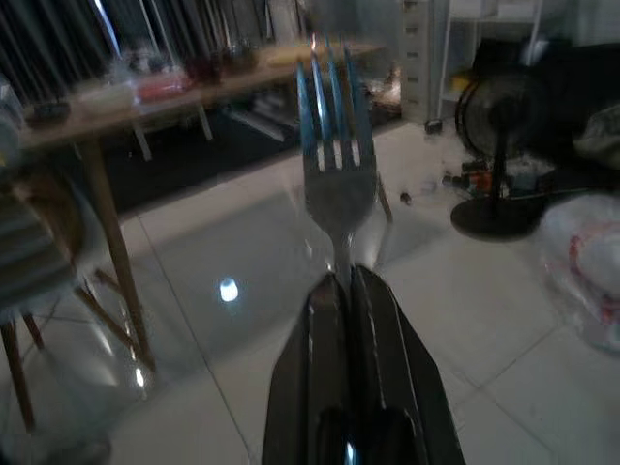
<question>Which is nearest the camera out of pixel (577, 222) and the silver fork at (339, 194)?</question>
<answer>Pretty sure it's the silver fork at (339, 194).</answer>
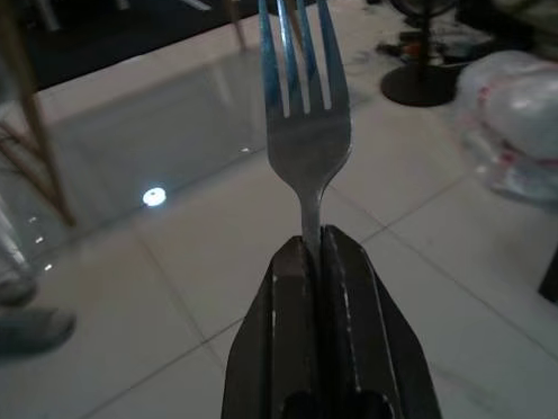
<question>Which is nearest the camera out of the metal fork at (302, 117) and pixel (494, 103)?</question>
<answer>Pretty sure it's the metal fork at (302, 117).</answer>
